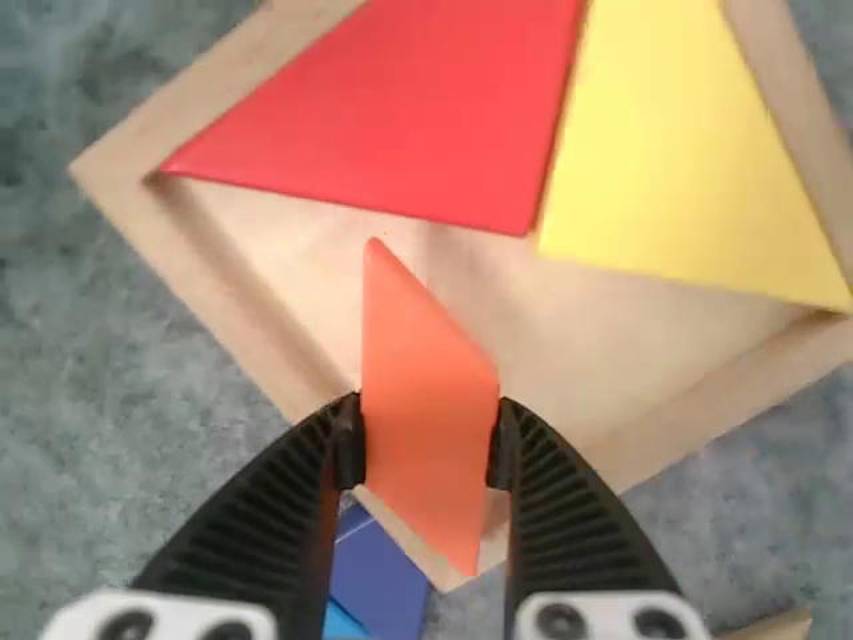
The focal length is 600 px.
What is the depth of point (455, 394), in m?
0.107
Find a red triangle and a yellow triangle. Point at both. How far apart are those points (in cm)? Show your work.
Red triangle: at (419, 112), depth ~ 11.2 cm
Yellow triangle: at (676, 186), depth ~ 11.4 cm
Gap in the image plane ~ 5.0 cm
Depth gap = 11.4 - 11.2 = 0.2 cm
Total distance = sqrt(gap in the image plane**2 + depth gap**2) = sqrt(5.0**2 + 0.2**2) = 5.0 cm
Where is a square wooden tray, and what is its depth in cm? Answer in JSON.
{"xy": [644, 367], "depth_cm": 13.7}
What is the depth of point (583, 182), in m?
0.114
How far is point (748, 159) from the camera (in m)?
0.112
